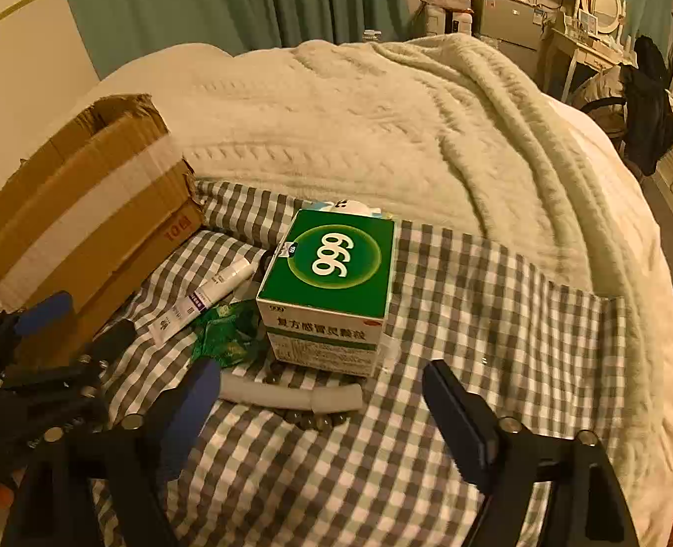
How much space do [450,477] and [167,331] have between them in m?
0.25

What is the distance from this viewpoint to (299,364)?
8.37 inches

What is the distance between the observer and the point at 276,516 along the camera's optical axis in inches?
5.87

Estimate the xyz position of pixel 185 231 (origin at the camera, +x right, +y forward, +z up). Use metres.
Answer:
(-0.150, 0.277, 0.043)

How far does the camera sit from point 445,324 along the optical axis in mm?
239

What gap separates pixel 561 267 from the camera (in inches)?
10.29

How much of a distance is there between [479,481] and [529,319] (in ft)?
0.68

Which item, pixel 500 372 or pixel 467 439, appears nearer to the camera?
pixel 467 439

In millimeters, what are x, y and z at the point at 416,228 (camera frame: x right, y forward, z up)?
(72, 269, 41)

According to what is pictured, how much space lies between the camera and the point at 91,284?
206mm

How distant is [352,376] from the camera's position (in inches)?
8.63

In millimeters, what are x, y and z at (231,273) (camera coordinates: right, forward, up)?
(-93, 259, 1)

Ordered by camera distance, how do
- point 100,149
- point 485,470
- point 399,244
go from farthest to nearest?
point 399,244
point 100,149
point 485,470

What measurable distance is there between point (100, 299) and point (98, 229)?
69 mm

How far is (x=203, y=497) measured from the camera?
15.4 cm

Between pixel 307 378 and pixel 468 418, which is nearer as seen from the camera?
pixel 468 418

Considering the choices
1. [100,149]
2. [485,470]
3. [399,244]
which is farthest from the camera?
[399,244]

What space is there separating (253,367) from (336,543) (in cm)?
14.7

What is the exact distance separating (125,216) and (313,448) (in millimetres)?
239

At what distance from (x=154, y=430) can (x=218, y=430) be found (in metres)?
0.14

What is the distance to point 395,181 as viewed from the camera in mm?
324

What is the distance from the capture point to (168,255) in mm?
273

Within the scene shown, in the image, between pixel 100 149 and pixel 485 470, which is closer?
pixel 485 470
